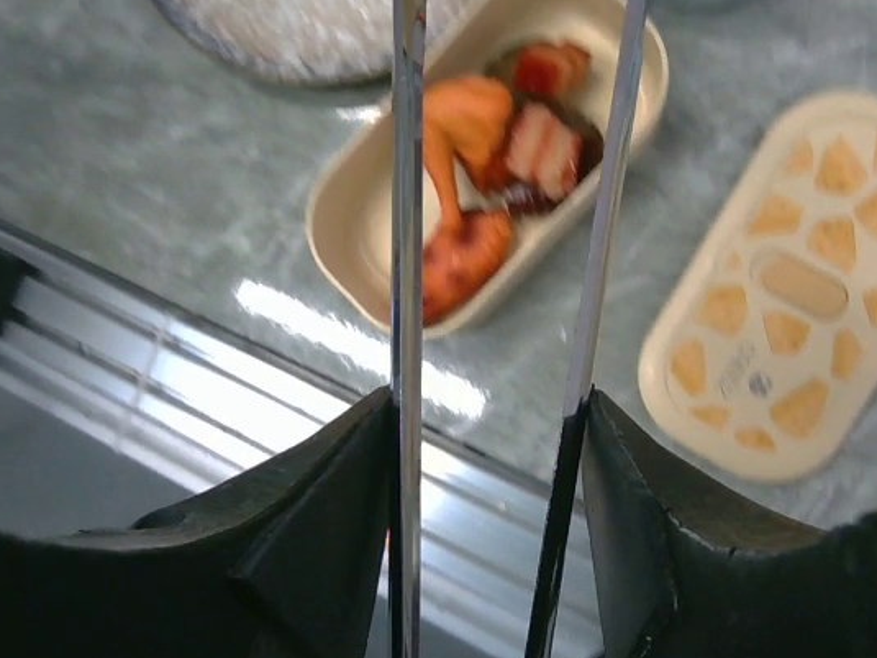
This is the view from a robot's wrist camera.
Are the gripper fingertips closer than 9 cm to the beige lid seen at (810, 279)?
No
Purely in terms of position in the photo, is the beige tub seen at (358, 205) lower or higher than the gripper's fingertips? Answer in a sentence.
The beige tub seen at (358, 205) is higher in the photo.
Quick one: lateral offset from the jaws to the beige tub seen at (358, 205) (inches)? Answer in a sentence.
Seen from the wrist camera, the beige tub seen at (358, 205) is offset from the fingertips by 3.1 in to the left.
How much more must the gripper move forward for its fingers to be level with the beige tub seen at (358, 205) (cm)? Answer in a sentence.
The approach depth from the fingertips to the beige tub seen at (358, 205) is about 18.7 cm.
